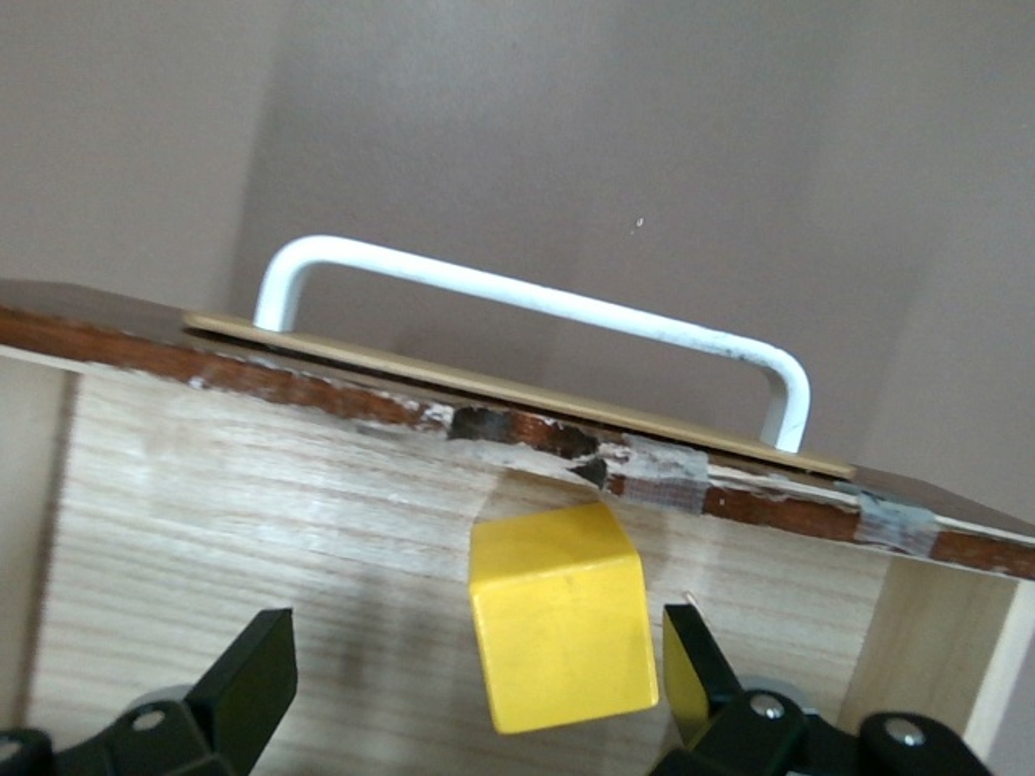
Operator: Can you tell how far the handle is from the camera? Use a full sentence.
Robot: The camera's distance to the handle comes out to 176 millimetres.
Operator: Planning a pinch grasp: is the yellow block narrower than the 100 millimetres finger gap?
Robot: yes
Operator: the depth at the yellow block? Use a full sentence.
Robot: From where the picture was taken, the yellow block is about 171 millimetres away.
